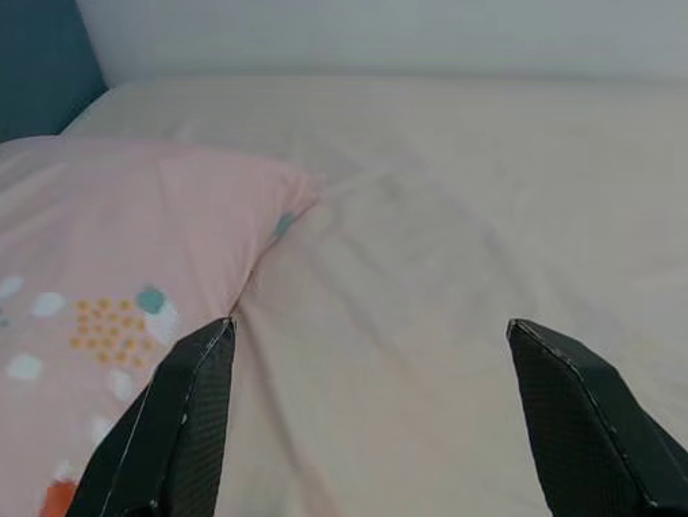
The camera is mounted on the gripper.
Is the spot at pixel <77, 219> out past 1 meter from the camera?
No
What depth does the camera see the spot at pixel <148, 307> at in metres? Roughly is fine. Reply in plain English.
The spot at pixel <148, 307> sits 0.40 meters from the camera.
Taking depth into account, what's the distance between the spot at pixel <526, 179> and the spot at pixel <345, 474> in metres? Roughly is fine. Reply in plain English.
The direct distance between the spot at pixel <526, 179> and the spot at pixel <345, 474> works out to 0.42 meters.
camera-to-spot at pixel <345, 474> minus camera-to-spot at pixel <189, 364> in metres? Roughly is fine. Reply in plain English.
The spot at pixel <345, 474> is farther from the camera than the spot at pixel <189, 364> by 0.32 meters.
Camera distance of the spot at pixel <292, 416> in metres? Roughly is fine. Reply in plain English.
The camera sees the spot at pixel <292, 416> at a depth of 0.45 meters.
